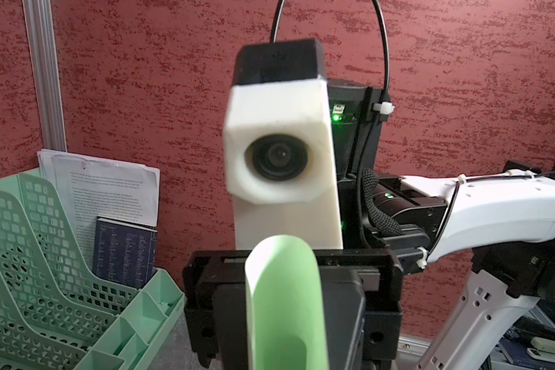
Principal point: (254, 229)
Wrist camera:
**Please provide the camera-relative position of the dark blue booklet as an (x, y, z) triple in mm, using the convention x right, y down, z forward.**
(-270, 23, 709)

